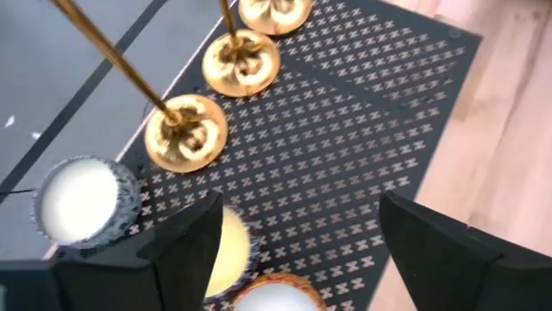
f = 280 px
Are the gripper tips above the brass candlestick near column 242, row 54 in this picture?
No.

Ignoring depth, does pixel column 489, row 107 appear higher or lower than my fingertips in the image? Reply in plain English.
Pixel column 489, row 107 is higher in the image.

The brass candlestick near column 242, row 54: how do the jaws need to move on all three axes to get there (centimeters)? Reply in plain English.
Move 4.0 cm to the left, 5.7 cm up and 14.5 cm forward.

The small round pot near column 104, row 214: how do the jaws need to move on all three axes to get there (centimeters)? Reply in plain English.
Move 12.1 cm to the left, 3.9 cm down and 5.7 cm forward.

